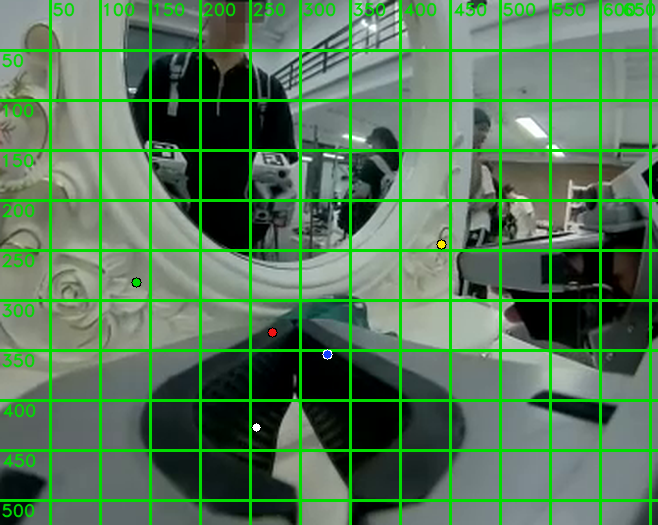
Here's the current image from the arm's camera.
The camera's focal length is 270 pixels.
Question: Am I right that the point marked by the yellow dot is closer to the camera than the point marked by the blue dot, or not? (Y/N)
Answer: N.

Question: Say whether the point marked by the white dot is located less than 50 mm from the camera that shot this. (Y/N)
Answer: N.

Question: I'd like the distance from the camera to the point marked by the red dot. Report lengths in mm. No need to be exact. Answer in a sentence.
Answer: Looking through the camera, the point marked by the red dot is about 85 mm away.

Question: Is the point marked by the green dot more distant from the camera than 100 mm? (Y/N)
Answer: Y.

